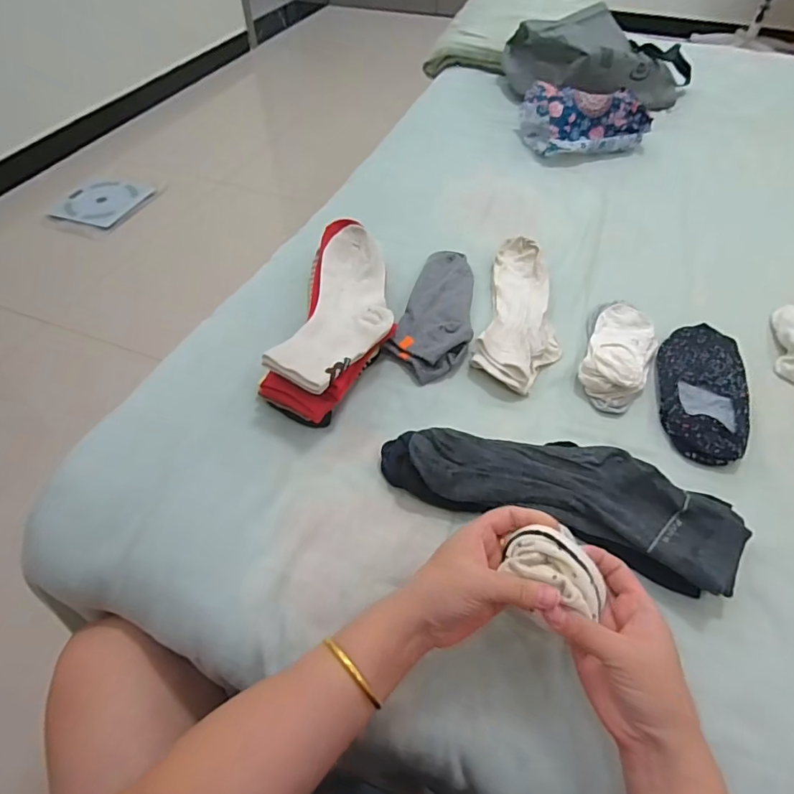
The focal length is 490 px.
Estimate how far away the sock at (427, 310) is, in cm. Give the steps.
Endpoints: (465, 256), (409, 371)
True size ≈ 16.0 cm
Apparent size = √((465 - 409)² + (371 - 256)²) = 128 px
Depth = focal length × true size / apparent size = 490 × 16.0 / 128 = 61.2 cm
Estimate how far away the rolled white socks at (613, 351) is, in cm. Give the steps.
Endpoints: (633, 307), (600, 412)
True size ≈ 13.0 cm
Apparent size = √((633 - 600)² + (412 - 307)²) = 110 px
Depth = focal length × true size / apparent size = 490 × 13.0 / 110 = 57.9 cm
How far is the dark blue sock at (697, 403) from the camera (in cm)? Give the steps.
Endpoints: (697, 324), (710, 466)
True size ≈ 16.1 cm
Apparent size = √((710 - 697)² + (466 - 324)²) = 143 px
Depth = focal length × true size / apparent size = 490 × 16.1 / 143 = 55.2 cm
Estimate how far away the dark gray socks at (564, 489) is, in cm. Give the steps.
Endpoints: (391, 440), (739, 563)
True size ≈ 34.3 cm
Apparent size = √((739 - 391)² + (563 - 440)²) = 369 px
Depth = focal length × true size / apparent size = 490 × 34.3 / 369 = 45.5 cm
